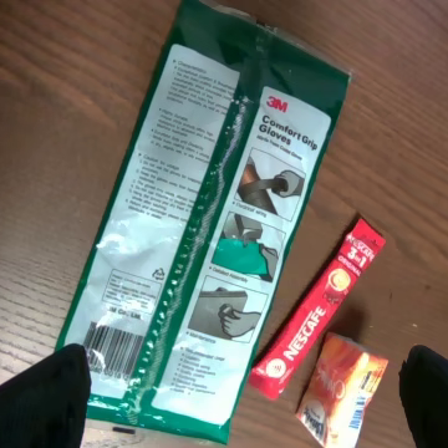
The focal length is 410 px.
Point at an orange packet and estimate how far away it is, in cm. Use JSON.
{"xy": [347, 373], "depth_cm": 28.4}
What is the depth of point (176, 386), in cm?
27.9
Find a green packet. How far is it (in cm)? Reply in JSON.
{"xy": [243, 103], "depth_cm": 28.5}
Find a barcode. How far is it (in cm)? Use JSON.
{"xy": [112, 346], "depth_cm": 26.8}
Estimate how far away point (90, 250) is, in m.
0.275
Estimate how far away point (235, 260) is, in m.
0.286
